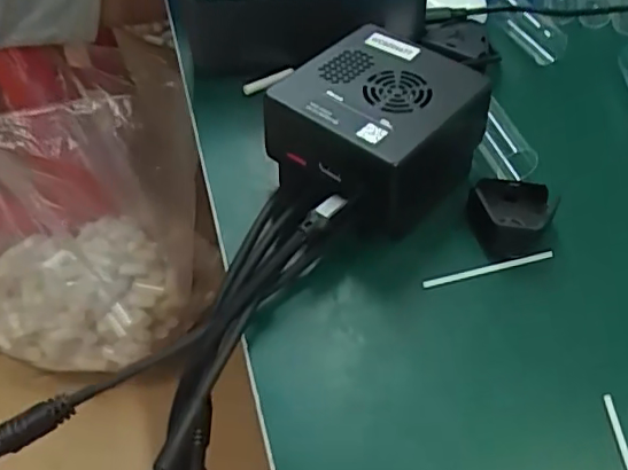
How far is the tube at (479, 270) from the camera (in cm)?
28.2
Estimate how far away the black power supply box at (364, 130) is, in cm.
29.8
